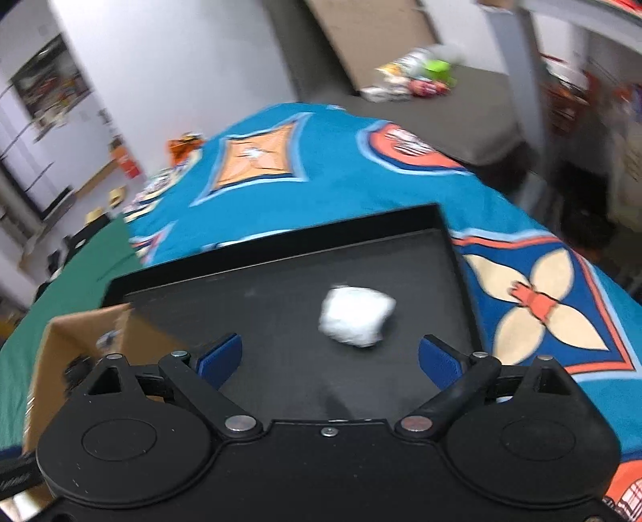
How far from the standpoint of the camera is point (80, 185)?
1851 mm

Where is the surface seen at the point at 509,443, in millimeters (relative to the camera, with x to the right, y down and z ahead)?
(36, 36, 44)

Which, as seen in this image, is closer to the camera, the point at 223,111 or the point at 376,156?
the point at 376,156

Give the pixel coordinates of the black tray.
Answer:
[446,242]

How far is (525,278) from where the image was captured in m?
0.212

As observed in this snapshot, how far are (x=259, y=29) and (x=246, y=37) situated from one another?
3.15 inches

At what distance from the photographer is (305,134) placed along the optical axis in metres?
0.432

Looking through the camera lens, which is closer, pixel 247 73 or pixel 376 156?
pixel 376 156

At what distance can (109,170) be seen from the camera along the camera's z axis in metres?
1.934

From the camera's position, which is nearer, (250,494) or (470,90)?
(250,494)

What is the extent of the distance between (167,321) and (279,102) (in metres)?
1.503

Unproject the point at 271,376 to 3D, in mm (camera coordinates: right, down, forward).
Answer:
(-47, 90, 226)

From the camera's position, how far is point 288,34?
0.495 m

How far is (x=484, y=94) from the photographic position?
47.5 centimetres

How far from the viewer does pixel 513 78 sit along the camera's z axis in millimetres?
247

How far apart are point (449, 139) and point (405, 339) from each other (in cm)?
32.0

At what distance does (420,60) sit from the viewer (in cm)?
52.8

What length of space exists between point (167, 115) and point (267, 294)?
4.455 ft

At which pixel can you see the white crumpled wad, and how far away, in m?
[356,321], 0.206 m
